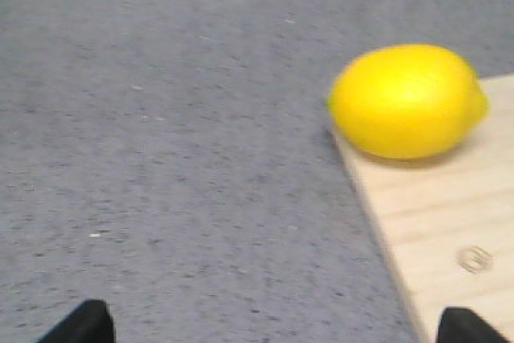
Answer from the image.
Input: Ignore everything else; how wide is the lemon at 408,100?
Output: About 8.2 cm
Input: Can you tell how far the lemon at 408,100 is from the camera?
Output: About 33.3 cm
